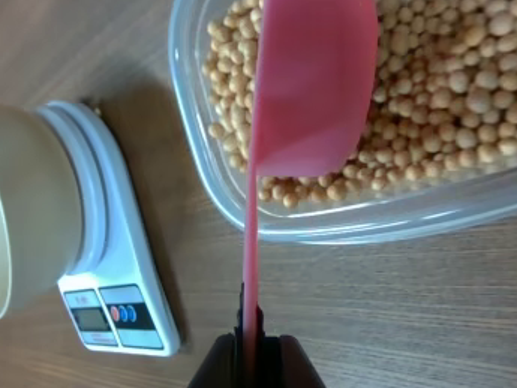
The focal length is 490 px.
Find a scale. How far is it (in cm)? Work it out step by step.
Pixel: (111, 294)
Opposite edges: (53, 103), (131, 353)
Size in the image = sqrt((131 - 53)**2 + (353 - 103)**2) = 262 px
Real size ~ 21.2 cm
Depth = focal length * real size / size in the image = 490 * 21.2 / 262 = 39.6 cm
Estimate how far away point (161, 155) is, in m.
0.35
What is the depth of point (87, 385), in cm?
51.2
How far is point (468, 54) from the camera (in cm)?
16.0
